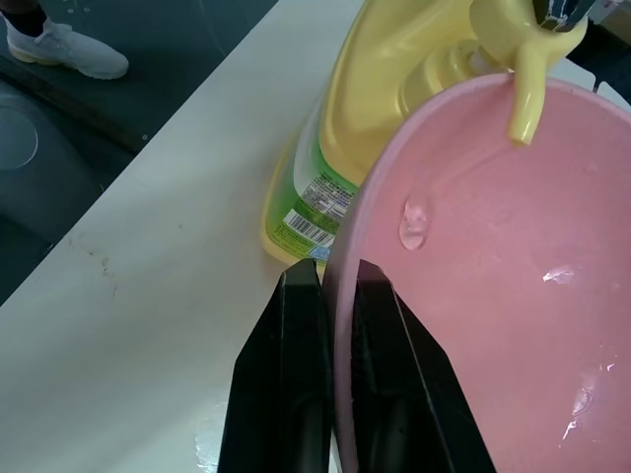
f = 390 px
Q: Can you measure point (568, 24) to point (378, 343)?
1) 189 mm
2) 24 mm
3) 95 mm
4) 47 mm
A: 3
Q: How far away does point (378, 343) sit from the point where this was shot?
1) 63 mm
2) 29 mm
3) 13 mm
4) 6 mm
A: 1
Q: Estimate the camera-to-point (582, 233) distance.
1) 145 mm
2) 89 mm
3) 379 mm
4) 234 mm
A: 1
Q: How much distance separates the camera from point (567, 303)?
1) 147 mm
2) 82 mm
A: 1
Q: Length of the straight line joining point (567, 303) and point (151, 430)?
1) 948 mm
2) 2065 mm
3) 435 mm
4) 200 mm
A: 4
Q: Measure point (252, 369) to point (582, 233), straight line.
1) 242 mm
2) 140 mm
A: 2
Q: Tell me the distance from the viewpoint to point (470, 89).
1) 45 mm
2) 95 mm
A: 2
